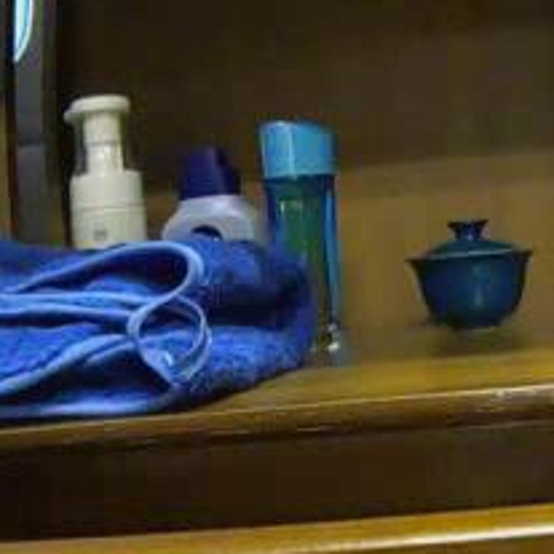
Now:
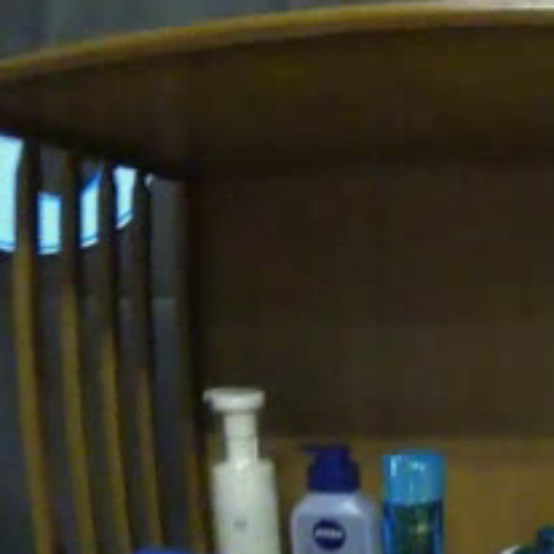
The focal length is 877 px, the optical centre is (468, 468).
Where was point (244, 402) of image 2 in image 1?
[106, 106]
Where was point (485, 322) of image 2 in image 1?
[371, 44]
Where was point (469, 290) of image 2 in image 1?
[351, 16]
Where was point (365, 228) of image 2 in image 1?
out of view
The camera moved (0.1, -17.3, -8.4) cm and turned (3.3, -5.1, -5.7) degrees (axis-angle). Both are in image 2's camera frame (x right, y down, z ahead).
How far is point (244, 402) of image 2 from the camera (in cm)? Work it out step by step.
Same point in image 1: (106, 106)
Lens distortion: too large to triangulate
Depth by eye ≈ 51.8 cm
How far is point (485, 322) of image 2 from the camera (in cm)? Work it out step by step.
Same point in image 1: (371, 44)
Lens distortion: too large to triangulate
Depth by eye ≈ 61.6 cm
